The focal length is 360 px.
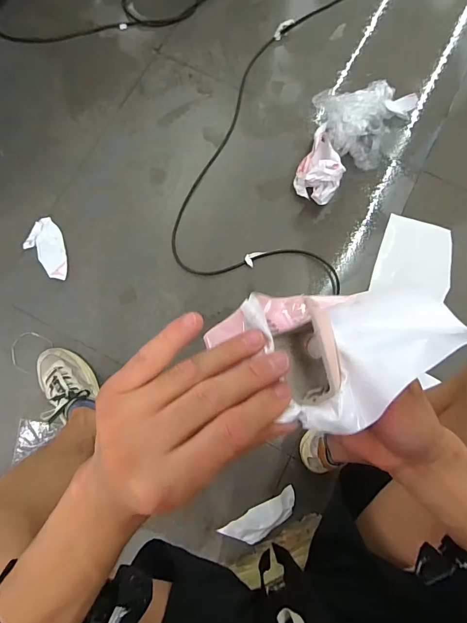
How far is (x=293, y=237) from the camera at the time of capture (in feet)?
2.88

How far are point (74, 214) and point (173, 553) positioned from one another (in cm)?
76.9

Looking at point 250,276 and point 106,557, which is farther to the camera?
point 250,276

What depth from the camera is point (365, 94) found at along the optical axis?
2.844ft

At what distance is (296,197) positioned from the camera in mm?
897

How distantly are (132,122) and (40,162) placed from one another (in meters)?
0.26

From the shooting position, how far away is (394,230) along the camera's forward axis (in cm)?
90.5

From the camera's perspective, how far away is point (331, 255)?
87.6 centimetres

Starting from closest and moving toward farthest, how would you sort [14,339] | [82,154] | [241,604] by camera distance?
[241,604] < [14,339] < [82,154]

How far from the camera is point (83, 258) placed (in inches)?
34.36

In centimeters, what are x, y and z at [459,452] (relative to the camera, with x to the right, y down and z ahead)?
(16.9, 10.5, 26.8)

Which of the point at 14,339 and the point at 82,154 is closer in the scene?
the point at 14,339

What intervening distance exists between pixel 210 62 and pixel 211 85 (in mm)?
71

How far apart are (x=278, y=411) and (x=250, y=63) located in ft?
3.53

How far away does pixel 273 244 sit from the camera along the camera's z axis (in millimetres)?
877

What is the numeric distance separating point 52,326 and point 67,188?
1.155ft

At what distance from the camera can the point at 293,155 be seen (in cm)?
91.0

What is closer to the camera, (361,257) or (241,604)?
(241,604)

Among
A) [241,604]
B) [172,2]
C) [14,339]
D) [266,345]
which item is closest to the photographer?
[266,345]

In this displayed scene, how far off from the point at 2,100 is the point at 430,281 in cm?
117.7

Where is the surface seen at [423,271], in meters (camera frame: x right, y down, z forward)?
(0.465, -0.098, 0.878)

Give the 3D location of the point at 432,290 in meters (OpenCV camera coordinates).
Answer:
(0.479, -0.051, 0.862)

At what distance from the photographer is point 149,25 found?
3.349ft
